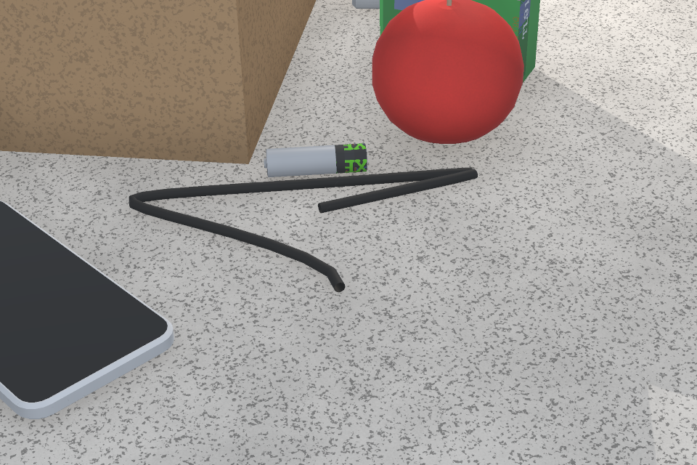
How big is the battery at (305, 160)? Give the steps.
Actual span ≈ 5.1 cm
Edge pixels: (264, 163), (367, 157)
Span in pixels = sqrt((367 - 264)^2 + (163 - 157)^2) = 103 px
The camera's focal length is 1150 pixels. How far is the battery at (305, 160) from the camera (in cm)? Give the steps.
Distance from the camera = focal length * actual span / span in pixels = 1150 * 5.1 / 103 = 56.9 cm
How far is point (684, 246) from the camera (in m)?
0.521
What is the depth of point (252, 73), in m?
0.586
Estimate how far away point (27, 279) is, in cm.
49.6
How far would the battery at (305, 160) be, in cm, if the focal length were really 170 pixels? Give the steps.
Distance from the camera = focal length * actual span / span in pixels = 170 * 5.1 / 103 = 8.4 cm
